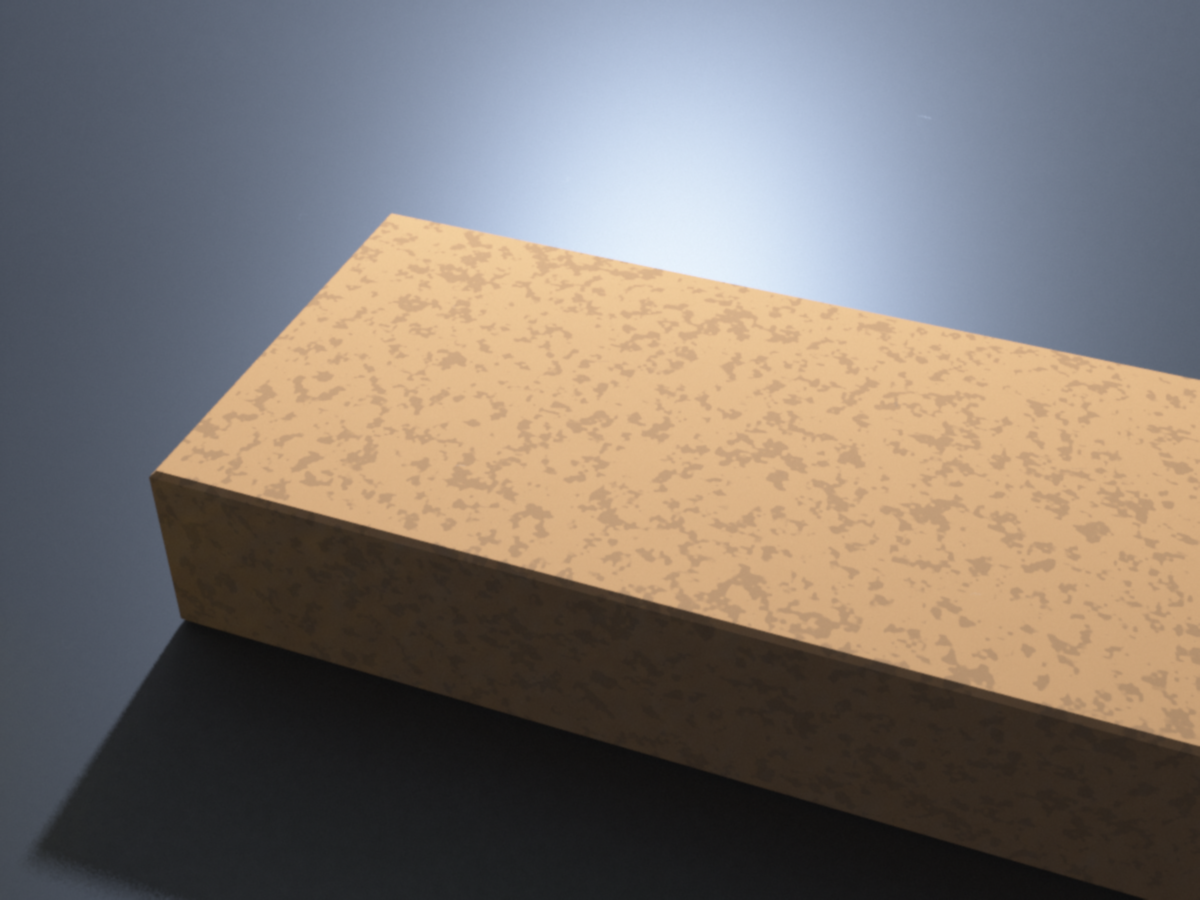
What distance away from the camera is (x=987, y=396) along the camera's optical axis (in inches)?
8.41

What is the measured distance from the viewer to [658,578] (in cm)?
18.2

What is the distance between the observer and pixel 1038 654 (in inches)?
6.85

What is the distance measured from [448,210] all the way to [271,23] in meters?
0.109

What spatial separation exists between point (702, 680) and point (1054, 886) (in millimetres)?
51

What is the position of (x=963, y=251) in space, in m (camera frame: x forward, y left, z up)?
(0.301, -0.075, 0.041)

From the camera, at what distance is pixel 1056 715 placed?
6.59 inches

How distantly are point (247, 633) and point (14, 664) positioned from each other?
0.033 metres

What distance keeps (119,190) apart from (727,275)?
0.132m

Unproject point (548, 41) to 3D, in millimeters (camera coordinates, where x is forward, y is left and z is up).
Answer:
(376, 13, 106)

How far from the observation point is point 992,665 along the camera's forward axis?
172 mm

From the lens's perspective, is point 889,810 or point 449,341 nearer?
point 889,810

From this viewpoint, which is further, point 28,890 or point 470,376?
point 470,376

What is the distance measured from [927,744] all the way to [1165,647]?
31mm

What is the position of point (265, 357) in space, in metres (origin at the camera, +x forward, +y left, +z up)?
(0.217, 0.050, 0.014)

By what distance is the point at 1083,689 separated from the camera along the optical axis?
0.170 metres

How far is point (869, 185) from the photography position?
1.054 feet

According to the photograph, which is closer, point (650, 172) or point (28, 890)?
point (28, 890)

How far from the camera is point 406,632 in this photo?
7.78 inches

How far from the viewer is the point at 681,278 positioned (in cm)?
23.6

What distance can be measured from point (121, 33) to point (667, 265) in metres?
0.173

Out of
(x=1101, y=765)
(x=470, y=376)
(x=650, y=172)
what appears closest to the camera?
(x=1101, y=765)

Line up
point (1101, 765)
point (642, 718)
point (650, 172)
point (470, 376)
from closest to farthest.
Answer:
point (1101, 765) → point (642, 718) → point (470, 376) → point (650, 172)
